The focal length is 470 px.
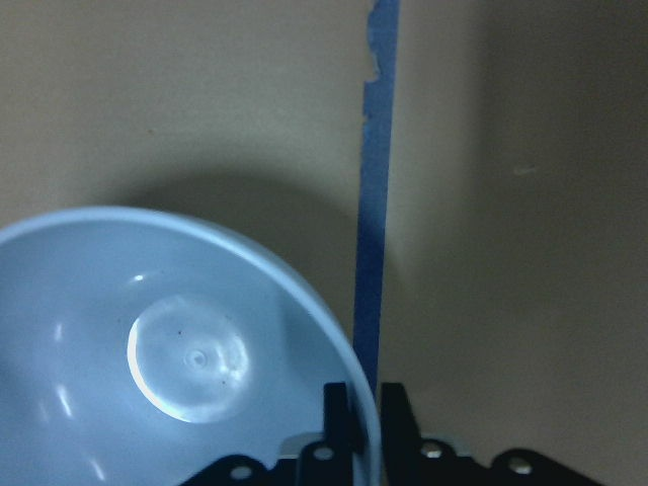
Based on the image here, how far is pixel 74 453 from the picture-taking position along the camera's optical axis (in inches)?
6.91

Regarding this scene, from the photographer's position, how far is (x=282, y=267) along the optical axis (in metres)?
0.16

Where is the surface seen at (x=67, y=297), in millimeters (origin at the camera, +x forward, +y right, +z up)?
(165, -91, -18)

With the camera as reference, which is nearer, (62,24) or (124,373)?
(62,24)

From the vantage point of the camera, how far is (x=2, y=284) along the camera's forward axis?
150 millimetres

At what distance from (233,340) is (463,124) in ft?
0.37

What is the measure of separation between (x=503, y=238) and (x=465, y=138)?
0.125 ft

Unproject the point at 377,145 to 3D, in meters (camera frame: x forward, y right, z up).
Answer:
(0.160, 0.017, 0.034)

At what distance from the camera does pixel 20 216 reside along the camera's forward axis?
174 mm

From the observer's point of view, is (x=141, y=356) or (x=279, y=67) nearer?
(x=279, y=67)

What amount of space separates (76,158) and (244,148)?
0.199 feet

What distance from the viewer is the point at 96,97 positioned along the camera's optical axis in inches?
6.35

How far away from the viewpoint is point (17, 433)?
165mm

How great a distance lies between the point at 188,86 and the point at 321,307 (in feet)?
0.29

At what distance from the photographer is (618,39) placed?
14.8 centimetres

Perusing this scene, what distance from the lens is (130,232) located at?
0.516 ft

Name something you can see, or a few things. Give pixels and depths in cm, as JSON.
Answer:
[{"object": "blue bowl", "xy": [153, 384], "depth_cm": 18.5}]

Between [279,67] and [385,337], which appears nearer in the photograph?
[279,67]
